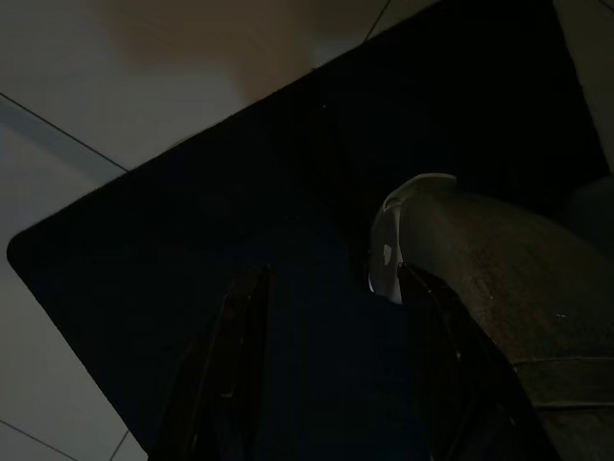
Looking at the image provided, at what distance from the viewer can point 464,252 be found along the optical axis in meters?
0.140

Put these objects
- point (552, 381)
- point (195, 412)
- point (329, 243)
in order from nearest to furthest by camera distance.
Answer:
point (195, 412)
point (552, 381)
point (329, 243)

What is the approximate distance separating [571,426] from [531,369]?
1.4cm

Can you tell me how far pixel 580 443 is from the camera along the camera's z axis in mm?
88

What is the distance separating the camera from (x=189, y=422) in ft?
0.203

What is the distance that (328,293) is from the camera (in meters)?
0.386

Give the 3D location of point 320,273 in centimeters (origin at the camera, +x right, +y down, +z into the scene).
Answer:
(1.3, 4.2, 38.2)

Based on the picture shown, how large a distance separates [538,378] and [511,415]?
41mm

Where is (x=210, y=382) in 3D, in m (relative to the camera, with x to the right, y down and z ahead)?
(-0.017, 0.027, 0.068)

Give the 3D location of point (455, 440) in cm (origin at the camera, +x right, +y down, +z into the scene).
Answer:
(2.9, 4.1, 7.5)

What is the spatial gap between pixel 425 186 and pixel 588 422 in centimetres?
20.3

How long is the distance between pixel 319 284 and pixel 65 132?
26.1 centimetres

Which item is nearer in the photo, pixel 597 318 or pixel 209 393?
pixel 209 393

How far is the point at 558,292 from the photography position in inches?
4.57

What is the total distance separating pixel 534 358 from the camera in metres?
0.100

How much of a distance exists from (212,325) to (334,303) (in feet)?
1.038

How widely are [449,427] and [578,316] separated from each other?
0.198 feet

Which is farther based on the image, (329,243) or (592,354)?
(329,243)

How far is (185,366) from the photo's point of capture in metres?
0.072

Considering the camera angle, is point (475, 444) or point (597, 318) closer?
point (475, 444)

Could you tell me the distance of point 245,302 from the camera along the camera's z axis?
8.5cm

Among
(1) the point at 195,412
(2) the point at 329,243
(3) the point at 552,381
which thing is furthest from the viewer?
(2) the point at 329,243

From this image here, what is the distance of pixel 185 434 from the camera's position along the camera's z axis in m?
0.060
